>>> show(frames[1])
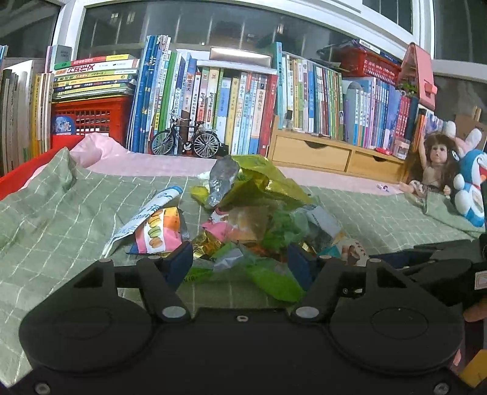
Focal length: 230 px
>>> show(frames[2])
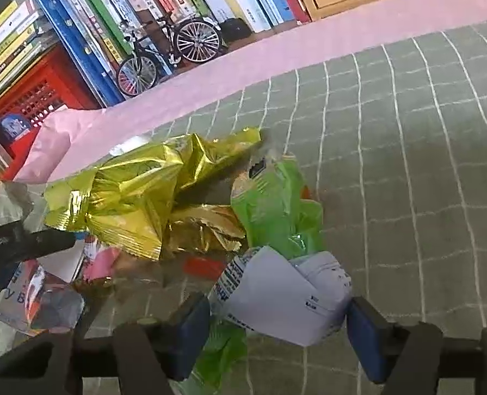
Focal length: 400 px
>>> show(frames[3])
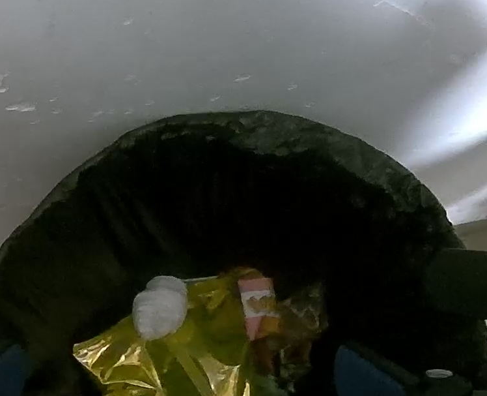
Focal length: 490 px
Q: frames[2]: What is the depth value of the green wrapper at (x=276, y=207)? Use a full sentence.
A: The distance from the camera to the green wrapper at (x=276, y=207) is 13.8 centimetres.
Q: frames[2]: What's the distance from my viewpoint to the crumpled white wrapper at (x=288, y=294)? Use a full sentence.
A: The camera depth at the crumpled white wrapper at (x=288, y=294) is 12.8 centimetres.
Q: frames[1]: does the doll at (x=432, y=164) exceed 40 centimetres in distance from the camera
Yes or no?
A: yes
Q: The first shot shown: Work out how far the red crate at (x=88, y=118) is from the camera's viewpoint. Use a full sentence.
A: The red crate at (x=88, y=118) appears at a camera distance of 43.6 centimetres.
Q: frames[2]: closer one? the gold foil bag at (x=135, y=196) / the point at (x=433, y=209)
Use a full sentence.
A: Between the gold foil bag at (x=135, y=196) and the point at (x=433, y=209), the lens is nearest to the point at (x=433, y=209).
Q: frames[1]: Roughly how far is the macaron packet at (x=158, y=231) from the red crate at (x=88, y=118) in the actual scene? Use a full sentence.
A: The distance separating the macaron packet at (x=158, y=231) and the red crate at (x=88, y=118) is roughly 43.5 centimetres.
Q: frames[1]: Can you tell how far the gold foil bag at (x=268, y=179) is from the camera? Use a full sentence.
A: The gold foil bag at (x=268, y=179) is at a depth of 23.1 centimetres.
